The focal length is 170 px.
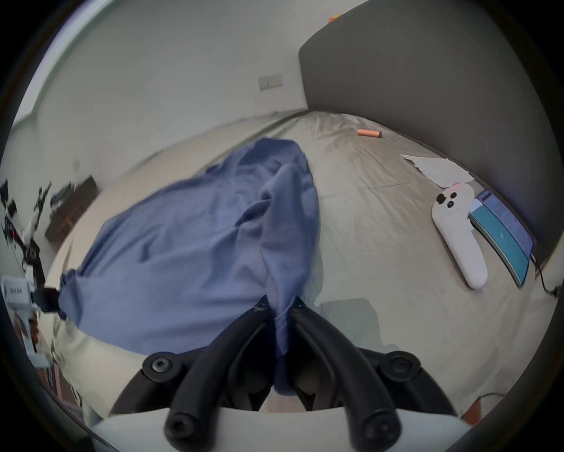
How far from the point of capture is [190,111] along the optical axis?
0.944m

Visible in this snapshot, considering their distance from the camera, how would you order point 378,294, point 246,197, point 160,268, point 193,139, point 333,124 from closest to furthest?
point 378,294
point 160,268
point 246,197
point 333,124
point 193,139

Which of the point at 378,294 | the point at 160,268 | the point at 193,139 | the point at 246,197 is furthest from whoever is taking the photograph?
the point at 193,139

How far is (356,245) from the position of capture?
0.501 ft

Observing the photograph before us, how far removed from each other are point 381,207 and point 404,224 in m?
0.036

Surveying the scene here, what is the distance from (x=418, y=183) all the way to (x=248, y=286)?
0.930ft

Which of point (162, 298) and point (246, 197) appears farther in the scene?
point (246, 197)

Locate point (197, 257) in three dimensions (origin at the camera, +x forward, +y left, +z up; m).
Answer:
(0.168, 0.094, -0.034)

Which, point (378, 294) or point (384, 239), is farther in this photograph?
point (384, 239)

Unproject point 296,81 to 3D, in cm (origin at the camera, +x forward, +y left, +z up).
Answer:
(93.2, -10.7, 107.8)

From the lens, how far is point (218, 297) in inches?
5.36

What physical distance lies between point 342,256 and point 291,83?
134.5 cm

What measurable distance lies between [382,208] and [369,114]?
530 millimetres

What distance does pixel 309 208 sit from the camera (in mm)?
190

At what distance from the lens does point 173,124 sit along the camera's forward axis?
96.9 centimetres

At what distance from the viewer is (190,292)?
14.2 centimetres

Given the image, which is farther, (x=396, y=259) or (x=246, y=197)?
(x=246, y=197)

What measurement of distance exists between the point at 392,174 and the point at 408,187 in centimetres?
3.8

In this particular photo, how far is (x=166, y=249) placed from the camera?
0.628 feet

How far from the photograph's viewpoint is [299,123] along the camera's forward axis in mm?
569

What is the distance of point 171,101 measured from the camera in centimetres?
84.0

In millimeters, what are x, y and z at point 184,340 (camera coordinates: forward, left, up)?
(110, 88, -102)

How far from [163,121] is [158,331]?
148.0 centimetres
